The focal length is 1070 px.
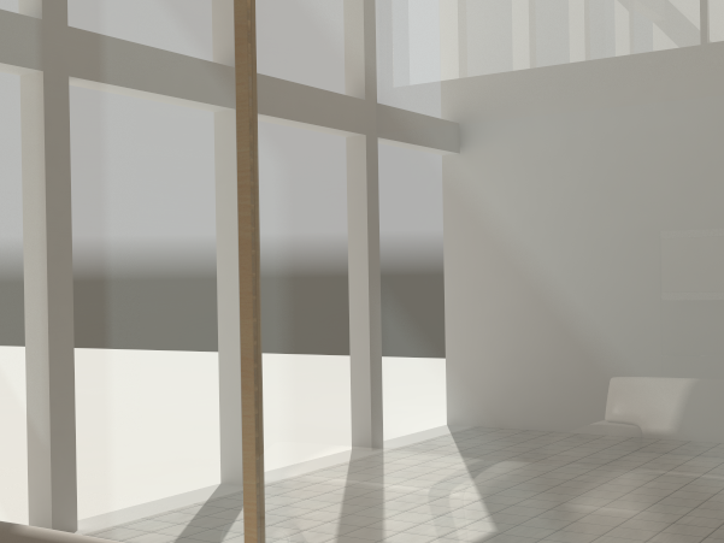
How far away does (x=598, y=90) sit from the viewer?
2.64 metres

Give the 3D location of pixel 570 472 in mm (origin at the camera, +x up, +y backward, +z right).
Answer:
(-497, -2672, 512)

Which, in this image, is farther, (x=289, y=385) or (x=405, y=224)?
(x=289, y=385)

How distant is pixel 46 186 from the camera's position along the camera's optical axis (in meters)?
3.68

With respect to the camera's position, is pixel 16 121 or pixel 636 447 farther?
pixel 16 121

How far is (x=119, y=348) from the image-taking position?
3502 mm

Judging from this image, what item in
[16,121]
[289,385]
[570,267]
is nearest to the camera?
[570,267]

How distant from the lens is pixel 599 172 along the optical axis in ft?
8.65

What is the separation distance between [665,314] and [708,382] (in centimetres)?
18

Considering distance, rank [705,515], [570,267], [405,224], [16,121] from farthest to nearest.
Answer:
[16,121] > [405,224] > [570,267] > [705,515]

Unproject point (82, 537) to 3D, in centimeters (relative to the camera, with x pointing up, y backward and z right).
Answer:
(-64, -251, -67)

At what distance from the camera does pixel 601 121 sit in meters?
2.63

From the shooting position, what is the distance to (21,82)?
12.3ft

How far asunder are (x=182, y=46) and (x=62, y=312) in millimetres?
1018

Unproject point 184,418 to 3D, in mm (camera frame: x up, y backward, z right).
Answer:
(-467, -3355, -562)

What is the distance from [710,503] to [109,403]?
1.94m

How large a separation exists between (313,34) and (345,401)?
1052mm

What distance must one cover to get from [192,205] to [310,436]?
32.6 inches

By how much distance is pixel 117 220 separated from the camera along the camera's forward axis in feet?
11.5

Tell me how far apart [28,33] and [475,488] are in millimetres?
2243

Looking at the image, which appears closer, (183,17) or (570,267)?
(570,267)

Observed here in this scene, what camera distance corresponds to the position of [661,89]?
2559 millimetres

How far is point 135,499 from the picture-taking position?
347 centimetres
